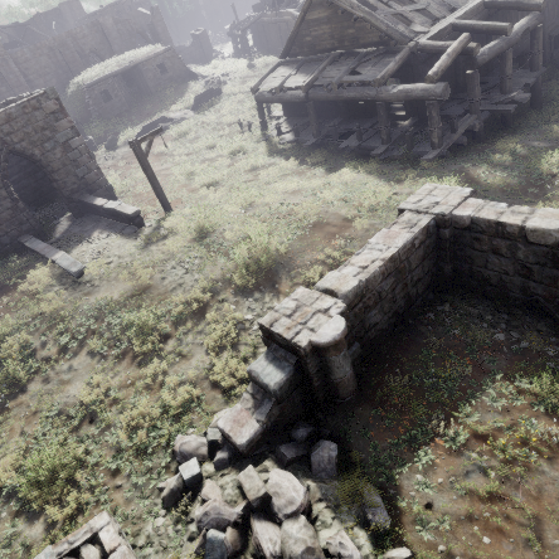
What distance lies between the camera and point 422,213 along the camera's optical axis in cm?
964

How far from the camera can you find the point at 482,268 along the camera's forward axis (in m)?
9.69

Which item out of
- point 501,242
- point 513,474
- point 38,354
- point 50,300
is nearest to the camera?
point 513,474

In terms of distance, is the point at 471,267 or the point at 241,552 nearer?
the point at 241,552

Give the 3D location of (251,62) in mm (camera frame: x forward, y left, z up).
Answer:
(36118, 2637, 19986)

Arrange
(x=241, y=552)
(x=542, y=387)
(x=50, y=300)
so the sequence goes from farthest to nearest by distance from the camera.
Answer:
1. (x=50, y=300)
2. (x=542, y=387)
3. (x=241, y=552)

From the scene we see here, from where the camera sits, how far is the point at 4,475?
8202mm

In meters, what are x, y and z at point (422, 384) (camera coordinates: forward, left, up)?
(8.50, -2.90, -2.13)

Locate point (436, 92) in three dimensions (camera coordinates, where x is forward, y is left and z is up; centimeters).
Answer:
(1450, -559, 673)

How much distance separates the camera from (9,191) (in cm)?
1607

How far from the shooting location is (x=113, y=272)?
1308cm

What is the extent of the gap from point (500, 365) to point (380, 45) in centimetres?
1505

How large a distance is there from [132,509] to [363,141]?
54.4 feet

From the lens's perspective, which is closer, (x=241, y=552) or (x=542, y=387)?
(x=241, y=552)

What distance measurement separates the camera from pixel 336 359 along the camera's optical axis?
7665 millimetres

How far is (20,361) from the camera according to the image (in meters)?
11.1

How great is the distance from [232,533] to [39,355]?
7944 mm

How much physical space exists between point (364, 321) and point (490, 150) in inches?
424

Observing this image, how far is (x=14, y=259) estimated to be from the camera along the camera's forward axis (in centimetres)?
1555

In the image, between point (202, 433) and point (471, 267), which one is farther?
point (471, 267)

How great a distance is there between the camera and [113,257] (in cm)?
1371

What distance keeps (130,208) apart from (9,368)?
731cm

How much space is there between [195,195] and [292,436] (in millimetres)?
13639
